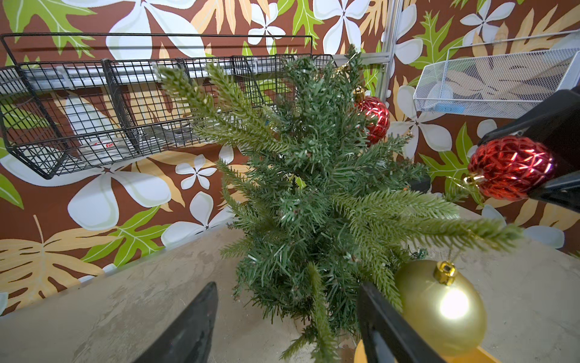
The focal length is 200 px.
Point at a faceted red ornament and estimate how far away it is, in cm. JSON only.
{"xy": [371, 106], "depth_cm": 21.2}
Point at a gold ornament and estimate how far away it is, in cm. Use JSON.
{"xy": [444, 310], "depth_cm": 12.8}
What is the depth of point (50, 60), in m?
0.330
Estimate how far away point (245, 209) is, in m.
0.263
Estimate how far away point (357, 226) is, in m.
0.184
